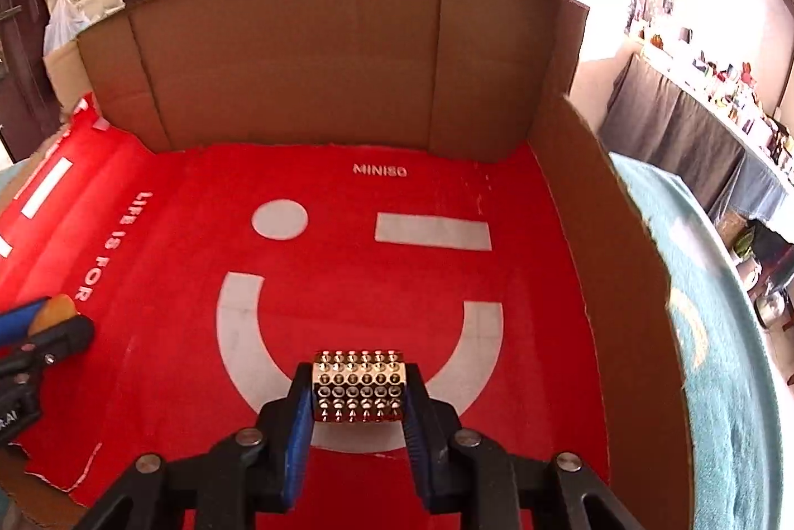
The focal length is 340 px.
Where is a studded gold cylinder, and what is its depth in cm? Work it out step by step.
Position in the image: (356, 387)
Endpoints: (312, 386), (405, 386)
Span in pixels = 405 - 312 = 93 px
Real span: about 2.9 cm
Distance from the camera = focal length * real span / span in pixels = 340 * 2.9 / 93 = 10.6 cm
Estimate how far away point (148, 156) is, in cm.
24.3
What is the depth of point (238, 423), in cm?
12.8
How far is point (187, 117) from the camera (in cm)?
22.1
